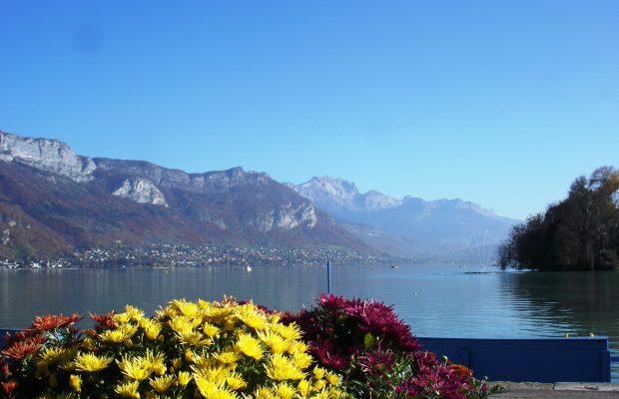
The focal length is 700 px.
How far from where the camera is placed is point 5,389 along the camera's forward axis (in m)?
3.88

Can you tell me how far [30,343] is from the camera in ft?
14.4

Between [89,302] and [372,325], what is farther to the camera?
[89,302]

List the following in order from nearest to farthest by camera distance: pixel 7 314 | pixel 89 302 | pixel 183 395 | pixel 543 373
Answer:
pixel 183 395
pixel 543 373
pixel 7 314
pixel 89 302

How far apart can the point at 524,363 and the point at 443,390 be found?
5.69 meters

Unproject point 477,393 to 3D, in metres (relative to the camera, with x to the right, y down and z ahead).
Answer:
(1.17, 1.36, 4.89)

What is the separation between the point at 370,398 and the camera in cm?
435

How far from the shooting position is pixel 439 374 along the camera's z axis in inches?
191

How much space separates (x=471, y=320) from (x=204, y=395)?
1411 inches

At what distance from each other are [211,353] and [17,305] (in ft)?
181

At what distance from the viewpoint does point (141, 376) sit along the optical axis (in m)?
3.48

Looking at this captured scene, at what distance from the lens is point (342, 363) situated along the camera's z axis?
4605 millimetres

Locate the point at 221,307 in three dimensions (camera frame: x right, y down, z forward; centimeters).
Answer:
(-64, 78, 507)

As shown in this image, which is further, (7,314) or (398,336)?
(7,314)

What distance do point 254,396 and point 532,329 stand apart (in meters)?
29.8

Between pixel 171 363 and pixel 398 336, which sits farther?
pixel 398 336

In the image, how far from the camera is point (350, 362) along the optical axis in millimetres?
4711

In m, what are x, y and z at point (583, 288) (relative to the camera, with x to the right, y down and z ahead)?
(23.09, 7.53, 59.00)

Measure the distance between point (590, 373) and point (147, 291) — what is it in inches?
2709

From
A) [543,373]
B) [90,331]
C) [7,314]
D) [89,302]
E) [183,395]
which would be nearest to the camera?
[183,395]

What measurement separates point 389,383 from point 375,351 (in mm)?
430

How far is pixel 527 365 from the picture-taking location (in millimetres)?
9641

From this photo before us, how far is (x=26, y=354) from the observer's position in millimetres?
4195
